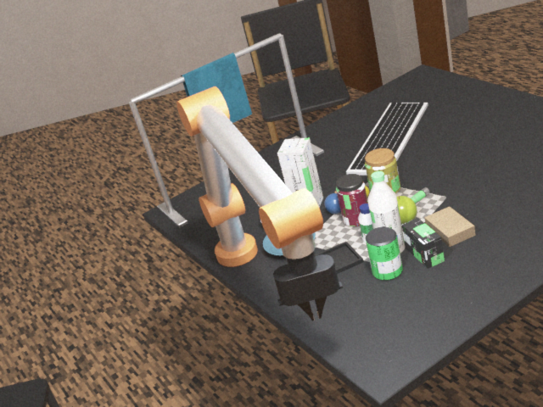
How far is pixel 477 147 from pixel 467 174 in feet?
0.47

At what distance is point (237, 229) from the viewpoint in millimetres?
1995

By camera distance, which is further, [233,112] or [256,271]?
[233,112]

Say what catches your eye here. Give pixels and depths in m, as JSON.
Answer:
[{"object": "jar", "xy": [350, 197], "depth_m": 1.992}]

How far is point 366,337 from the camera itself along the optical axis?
1.68 metres

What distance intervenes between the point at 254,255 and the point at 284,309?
0.800 ft

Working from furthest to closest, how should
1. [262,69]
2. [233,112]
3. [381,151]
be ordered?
[262,69]
[233,112]
[381,151]

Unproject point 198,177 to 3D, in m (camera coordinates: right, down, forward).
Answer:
(-0.418, -0.147, 4.370)

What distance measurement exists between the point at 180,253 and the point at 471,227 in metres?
2.11

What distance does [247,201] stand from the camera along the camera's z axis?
2.29 m

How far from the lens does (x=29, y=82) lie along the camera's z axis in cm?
541.6

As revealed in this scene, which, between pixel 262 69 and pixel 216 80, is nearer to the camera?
pixel 216 80

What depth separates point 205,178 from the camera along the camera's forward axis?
1868 millimetres

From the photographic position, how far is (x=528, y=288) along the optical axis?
169.6cm

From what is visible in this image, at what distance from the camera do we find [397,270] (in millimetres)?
1819

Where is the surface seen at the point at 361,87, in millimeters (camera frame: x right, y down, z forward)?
(566, -725, 4807)

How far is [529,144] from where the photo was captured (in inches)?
86.31

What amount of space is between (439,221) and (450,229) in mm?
45
